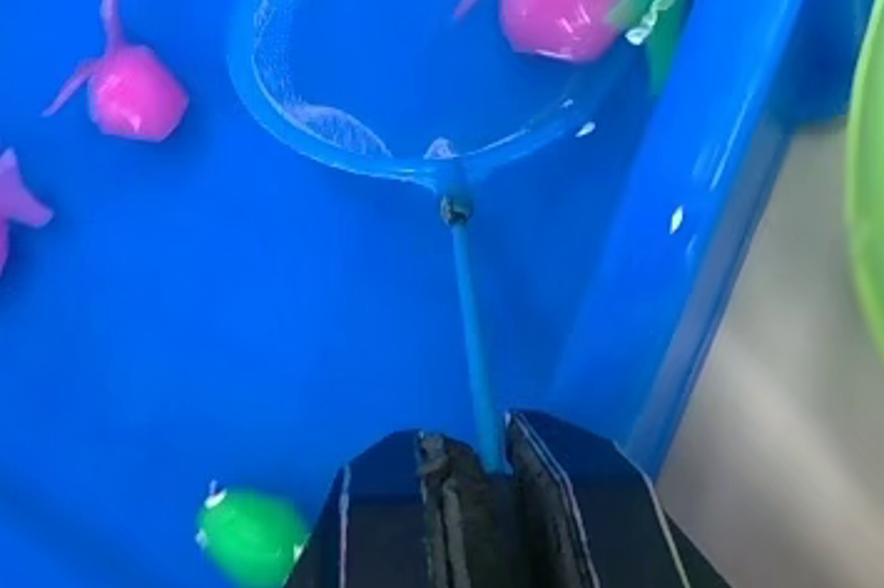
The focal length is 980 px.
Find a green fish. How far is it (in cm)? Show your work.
Position in the image: (250, 534)
Edges: (228, 575), (267, 497)
Size in the image = √((267 - 228)² + (575 - 497)²) = 87 px
Actual size ≈ 1.6 cm
Distance = focal length × actual size / size in the image = 980 × 1.6 / 87 = 18.0 cm
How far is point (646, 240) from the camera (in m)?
0.102
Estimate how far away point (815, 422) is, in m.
0.160
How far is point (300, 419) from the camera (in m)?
0.188
